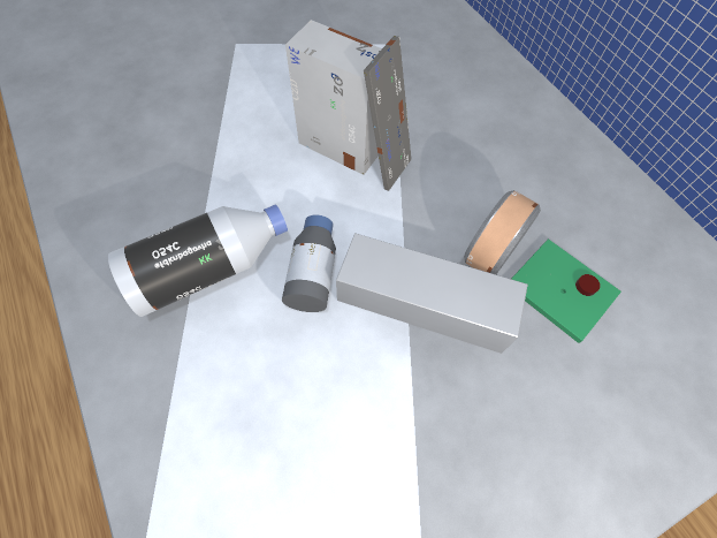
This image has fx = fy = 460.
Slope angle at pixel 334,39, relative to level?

About 0 deg.

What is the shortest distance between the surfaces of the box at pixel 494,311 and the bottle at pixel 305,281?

About 0.7 centimeters.

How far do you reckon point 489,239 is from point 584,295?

About 12.8 centimeters.

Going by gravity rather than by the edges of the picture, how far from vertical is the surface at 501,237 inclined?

About 51 deg.

